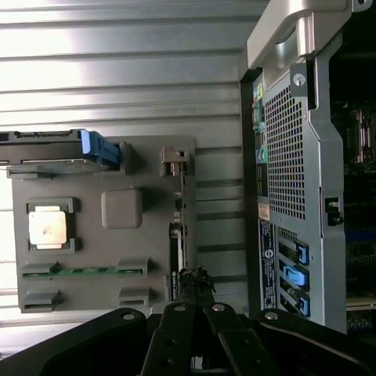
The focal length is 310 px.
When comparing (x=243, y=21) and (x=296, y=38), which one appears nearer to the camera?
(x=296, y=38)

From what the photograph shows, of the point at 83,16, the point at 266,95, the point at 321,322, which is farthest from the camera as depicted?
the point at 83,16

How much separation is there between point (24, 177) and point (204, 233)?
0.703ft

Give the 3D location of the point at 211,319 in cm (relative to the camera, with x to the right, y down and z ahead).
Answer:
(0.8, 4.3, 10.1)

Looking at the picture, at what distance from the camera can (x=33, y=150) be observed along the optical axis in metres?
0.215

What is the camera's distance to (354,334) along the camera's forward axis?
0.372 metres

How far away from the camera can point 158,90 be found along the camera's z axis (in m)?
0.373

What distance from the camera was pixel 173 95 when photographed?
37.4 centimetres

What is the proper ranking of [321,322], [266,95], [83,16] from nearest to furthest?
[321,322] < [266,95] < [83,16]

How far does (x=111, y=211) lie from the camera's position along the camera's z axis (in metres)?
0.229

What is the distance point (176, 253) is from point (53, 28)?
0.997 feet

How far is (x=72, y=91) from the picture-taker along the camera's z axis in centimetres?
36.8

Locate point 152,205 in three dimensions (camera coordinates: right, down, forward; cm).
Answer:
(-4.2, 2.1, 37.1)

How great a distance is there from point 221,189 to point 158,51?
185 mm

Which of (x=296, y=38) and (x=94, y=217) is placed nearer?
(x=296, y=38)

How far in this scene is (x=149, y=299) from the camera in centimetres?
35.5

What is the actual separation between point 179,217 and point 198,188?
8.9cm

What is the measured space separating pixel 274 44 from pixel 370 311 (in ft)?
1.075

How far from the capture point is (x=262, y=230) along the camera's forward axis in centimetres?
36.7

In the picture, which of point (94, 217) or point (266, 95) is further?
point (94, 217)

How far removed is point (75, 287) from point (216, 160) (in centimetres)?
23.0

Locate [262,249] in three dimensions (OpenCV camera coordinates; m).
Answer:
(0.088, 0.073, 0.368)

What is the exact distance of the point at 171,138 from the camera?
0.370 meters
